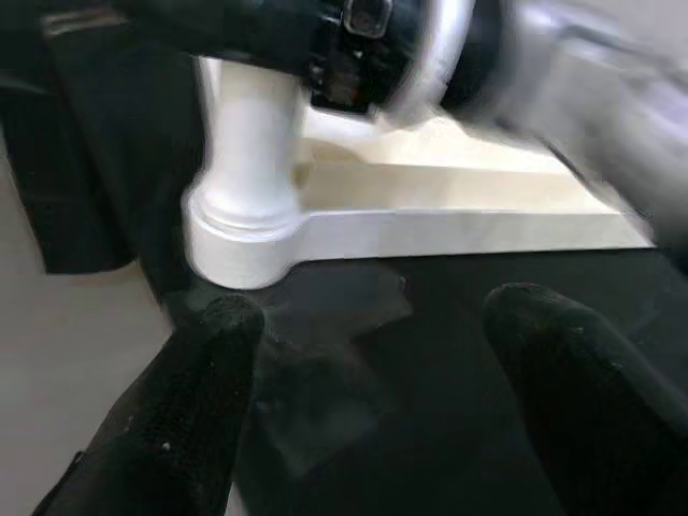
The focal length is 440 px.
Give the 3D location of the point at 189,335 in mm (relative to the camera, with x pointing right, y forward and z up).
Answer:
(-28, 77, -14)

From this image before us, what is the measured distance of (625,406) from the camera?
0.202 feet

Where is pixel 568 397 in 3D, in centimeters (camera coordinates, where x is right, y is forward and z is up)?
(3.6, 7.1, -2.2)

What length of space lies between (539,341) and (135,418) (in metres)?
0.066

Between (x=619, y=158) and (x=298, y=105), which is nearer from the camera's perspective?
(x=619, y=158)

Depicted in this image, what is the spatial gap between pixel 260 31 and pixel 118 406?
0.104 m

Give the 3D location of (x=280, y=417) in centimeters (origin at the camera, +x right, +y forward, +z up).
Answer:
(-2.8, 17.8, -6.4)

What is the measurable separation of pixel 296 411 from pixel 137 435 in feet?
0.426

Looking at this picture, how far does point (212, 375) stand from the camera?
7.0cm

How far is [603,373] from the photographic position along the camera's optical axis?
65 mm

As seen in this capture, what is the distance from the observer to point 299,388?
0.627 feet

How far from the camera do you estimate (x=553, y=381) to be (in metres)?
0.074

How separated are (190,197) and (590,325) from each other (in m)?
0.187

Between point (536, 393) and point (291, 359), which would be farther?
point (291, 359)

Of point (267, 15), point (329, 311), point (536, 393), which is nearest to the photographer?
point (536, 393)

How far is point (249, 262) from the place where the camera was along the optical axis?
209 millimetres

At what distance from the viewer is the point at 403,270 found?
26.6cm

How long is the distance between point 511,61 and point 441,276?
16.0cm

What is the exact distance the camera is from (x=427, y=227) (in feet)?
0.842

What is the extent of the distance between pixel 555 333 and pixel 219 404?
0.187 feet

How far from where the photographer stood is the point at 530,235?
0.301 m

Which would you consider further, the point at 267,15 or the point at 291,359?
the point at 291,359

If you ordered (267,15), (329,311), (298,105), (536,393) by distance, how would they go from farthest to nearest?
1. (329,311)
2. (298,105)
3. (267,15)
4. (536,393)
